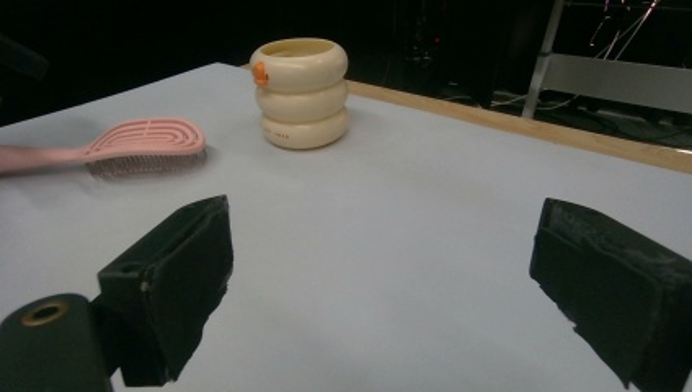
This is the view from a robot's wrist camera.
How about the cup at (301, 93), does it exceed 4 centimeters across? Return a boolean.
True
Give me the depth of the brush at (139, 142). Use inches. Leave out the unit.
13.8
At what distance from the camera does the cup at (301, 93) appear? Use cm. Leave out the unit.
35.3
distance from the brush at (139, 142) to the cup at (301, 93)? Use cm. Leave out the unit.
16.7
